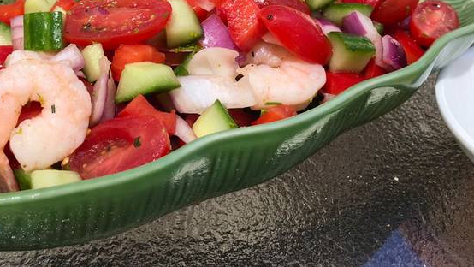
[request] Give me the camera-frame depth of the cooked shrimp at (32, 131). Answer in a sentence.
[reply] From where the picture was taken, the cooked shrimp at (32, 131) is about 11.4 in away.
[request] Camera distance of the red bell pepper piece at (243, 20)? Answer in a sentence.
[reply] The camera's distance to the red bell pepper piece at (243, 20) comes out to 13.1 in.
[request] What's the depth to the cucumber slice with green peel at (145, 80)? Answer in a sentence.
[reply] The distance from the camera to the cucumber slice with green peel at (145, 80) is 12.1 in.
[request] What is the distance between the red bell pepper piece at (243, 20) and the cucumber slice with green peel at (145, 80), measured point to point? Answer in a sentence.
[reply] The red bell pepper piece at (243, 20) and the cucumber slice with green peel at (145, 80) are 1.9 in apart.
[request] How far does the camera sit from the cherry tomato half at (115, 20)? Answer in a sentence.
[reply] Measured from the camera, the cherry tomato half at (115, 20) is 13.0 in away.
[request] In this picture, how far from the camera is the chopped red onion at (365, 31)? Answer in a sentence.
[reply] The depth at the chopped red onion at (365, 31) is 13.6 in.
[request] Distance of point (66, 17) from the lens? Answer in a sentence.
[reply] From the viewpoint of this photo, point (66, 17) is 13.3 in away.
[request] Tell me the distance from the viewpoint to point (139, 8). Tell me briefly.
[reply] In camera coordinates, point (139, 8) has a depth of 13.1 in.
